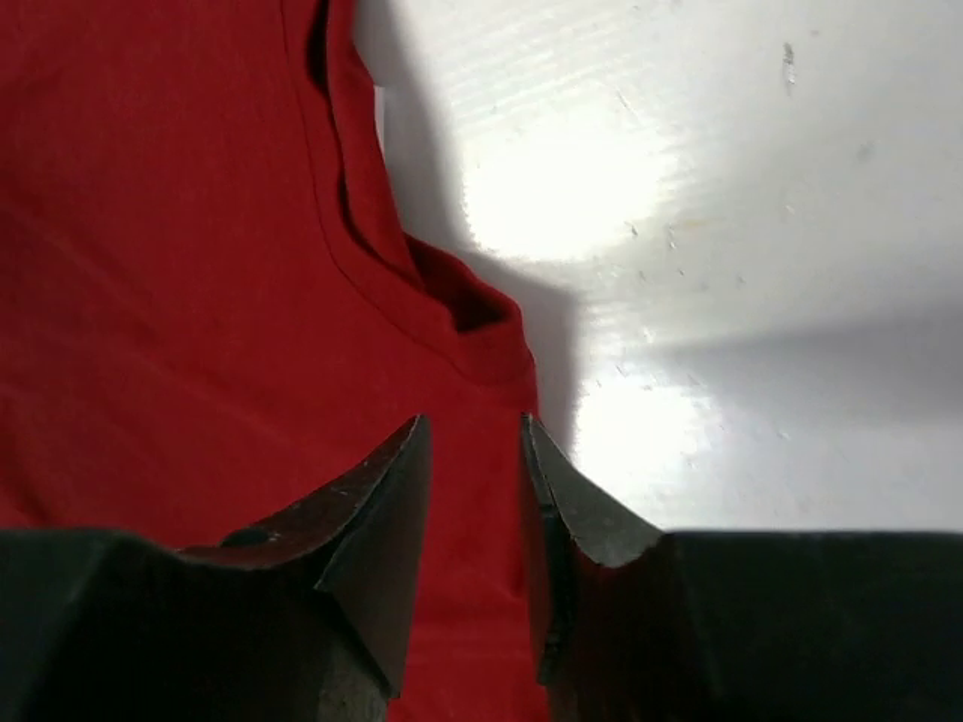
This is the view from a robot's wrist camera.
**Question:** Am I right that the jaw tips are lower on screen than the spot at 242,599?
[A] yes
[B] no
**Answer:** B

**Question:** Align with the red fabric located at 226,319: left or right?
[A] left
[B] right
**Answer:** A

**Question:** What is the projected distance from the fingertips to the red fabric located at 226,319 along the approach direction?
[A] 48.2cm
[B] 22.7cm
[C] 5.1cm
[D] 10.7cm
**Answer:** D

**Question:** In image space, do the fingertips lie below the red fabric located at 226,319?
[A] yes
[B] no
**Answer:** A

